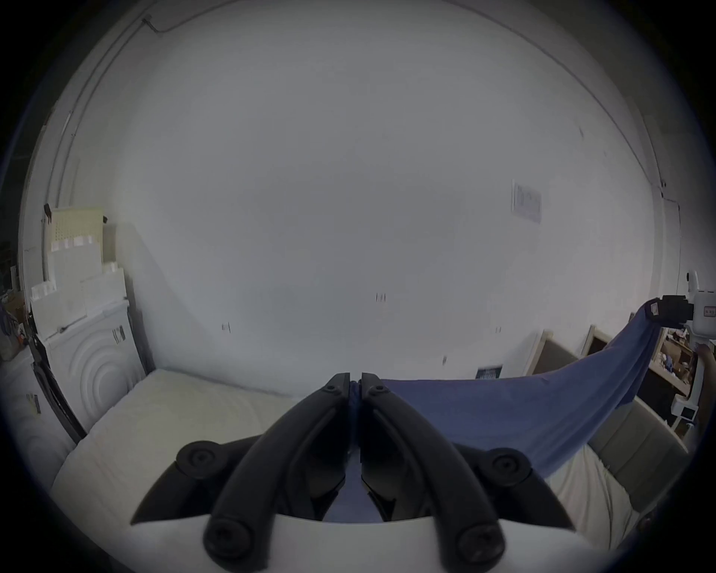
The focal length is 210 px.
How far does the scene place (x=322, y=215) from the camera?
704 millimetres

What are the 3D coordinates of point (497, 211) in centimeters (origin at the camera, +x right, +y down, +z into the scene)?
(58.9, -32.2, 73.4)

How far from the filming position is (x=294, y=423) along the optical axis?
65 mm

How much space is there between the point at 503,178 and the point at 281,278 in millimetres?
1022

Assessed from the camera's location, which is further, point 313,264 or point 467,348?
point 467,348

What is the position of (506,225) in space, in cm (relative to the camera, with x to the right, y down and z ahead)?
(64.6, -26.9, 75.0)

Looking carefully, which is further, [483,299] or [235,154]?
[483,299]

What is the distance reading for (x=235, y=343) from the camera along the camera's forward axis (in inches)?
30.97

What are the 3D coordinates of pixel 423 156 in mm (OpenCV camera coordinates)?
(246, -493, 675)

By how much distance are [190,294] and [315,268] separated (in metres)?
0.586

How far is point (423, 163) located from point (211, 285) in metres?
0.959

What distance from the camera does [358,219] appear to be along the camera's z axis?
0.716 m

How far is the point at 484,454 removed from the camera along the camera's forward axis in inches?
1.84

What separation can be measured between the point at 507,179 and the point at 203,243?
1.316m

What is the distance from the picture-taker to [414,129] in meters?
0.648

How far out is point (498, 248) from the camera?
0.770 m

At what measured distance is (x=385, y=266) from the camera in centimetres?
75.8

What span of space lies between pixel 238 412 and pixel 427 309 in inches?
33.36

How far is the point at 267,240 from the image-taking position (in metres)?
0.710

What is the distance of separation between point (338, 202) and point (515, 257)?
0.804 meters
